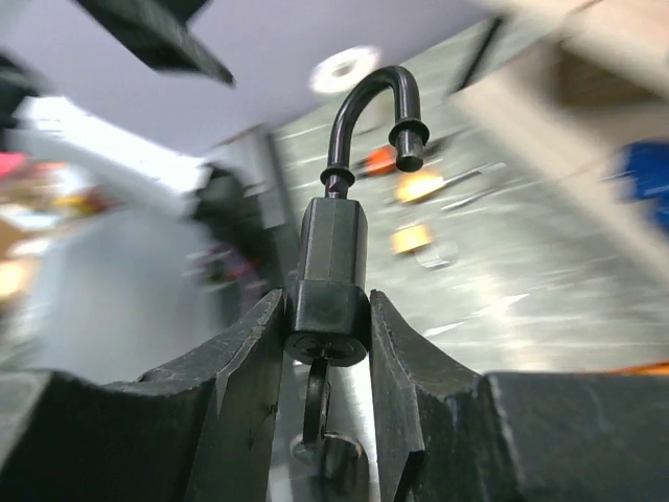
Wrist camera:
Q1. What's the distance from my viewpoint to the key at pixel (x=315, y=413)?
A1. About 0.126 meters.

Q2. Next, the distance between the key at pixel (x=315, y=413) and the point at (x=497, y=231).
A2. About 0.435 meters.

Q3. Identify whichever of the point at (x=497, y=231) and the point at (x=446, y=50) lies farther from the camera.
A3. The point at (x=446, y=50).

